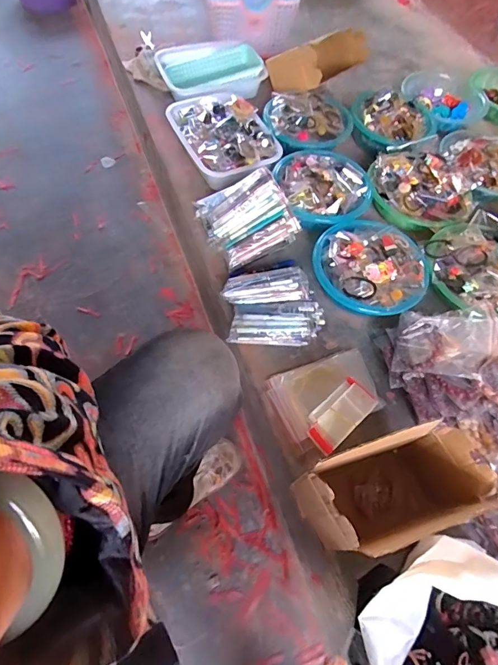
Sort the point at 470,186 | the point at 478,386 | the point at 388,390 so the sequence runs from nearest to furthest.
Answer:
1. the point at 478,386
2. the point at 388,390
3. the point at 470,186

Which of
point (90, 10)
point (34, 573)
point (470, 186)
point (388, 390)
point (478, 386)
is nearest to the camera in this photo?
point (34, 573)

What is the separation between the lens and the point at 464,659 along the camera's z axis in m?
0.553

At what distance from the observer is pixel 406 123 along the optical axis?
101.8 centimetres

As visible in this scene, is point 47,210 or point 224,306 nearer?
point 224,306

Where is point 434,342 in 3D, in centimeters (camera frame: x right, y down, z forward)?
(32.2, 1.7, 72.4)

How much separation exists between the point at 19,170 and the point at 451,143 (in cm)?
118.8

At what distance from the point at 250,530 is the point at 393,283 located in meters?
0.544

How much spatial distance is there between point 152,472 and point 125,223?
876 millimetres

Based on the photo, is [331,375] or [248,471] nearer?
[331,375]

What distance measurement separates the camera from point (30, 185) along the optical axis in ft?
3.915

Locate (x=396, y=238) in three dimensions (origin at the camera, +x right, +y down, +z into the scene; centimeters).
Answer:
(29.7, -19.0, 82.8)

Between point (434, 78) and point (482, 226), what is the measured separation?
1.775 ft

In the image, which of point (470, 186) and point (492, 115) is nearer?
point (470, 186)

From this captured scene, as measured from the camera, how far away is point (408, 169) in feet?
2.901

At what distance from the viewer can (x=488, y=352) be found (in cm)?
69.8

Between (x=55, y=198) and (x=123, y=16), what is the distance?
627 mm

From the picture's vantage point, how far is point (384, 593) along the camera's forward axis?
0.504 meters

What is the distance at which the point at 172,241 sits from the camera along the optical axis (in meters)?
1.095

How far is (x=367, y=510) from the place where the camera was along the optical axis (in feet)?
2.159

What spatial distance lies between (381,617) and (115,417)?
15.93 inches

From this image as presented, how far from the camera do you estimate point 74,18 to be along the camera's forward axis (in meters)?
1.516

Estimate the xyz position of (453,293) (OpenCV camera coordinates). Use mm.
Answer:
(397, -77, 805)
